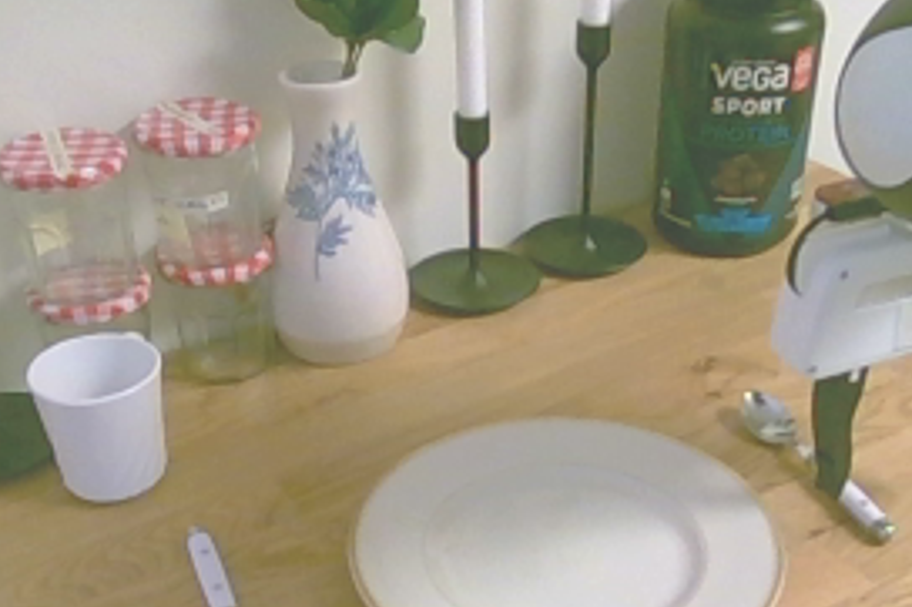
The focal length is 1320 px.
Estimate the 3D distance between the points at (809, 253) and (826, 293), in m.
0.023
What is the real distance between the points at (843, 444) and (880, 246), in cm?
13.0
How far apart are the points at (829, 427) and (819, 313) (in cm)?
10.0
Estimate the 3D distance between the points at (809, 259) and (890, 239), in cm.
4.4
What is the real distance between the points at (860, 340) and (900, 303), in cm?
2.9
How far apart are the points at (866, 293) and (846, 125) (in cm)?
15.1
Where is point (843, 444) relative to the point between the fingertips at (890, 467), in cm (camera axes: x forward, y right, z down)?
-4.8, -4.4, -1.3
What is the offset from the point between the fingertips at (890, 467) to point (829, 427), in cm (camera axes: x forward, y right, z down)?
-4.6, -5.1, -2.3
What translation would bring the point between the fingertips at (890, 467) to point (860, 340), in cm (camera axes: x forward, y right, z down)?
-10.0, -5.0, -6.7
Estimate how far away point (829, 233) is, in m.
0.692
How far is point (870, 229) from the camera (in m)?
0.702
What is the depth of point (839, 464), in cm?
78.5
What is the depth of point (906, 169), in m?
0.555
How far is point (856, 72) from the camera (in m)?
0.568
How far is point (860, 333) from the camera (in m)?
0.721
